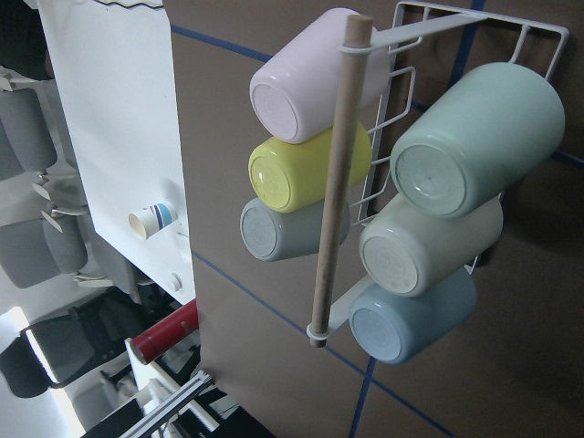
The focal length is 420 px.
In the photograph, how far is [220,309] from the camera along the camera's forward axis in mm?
841

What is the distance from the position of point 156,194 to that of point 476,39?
2.821 ft

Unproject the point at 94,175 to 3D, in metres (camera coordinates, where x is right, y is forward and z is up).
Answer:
(-0.586, 1.256, 0.136)

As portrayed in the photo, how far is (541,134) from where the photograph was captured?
237 mm

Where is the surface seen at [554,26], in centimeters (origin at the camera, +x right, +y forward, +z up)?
(18.0, 29.0, 13.4)

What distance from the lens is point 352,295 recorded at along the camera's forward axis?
368mm

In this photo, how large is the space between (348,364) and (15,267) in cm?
235.2

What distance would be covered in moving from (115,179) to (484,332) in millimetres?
1023

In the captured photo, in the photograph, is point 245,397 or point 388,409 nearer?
point 388,409

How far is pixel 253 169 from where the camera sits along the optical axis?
34.0 centimetres

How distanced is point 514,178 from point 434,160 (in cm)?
4.9

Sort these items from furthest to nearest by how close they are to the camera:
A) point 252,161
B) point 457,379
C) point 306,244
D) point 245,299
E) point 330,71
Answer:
point 245,299 > point 457,379 > point 306,244 > point 252,161 > point 330,71

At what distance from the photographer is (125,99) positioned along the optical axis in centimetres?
94.1

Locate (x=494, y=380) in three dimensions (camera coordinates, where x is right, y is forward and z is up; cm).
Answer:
(22.3, 46.9, -17.7)

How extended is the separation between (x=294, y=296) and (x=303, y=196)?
0.356 metres

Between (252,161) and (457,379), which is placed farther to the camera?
(457,379)

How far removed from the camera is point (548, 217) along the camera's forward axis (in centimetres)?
35.8

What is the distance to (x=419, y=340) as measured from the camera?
12.00 inches

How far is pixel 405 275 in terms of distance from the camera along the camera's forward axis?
0.276 metres

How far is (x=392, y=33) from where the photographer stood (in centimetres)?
24.7

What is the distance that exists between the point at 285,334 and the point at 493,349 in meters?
0.354

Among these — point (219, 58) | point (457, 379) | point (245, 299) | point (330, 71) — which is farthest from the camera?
point (245, 299)

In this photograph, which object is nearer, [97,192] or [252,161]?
[252,161]
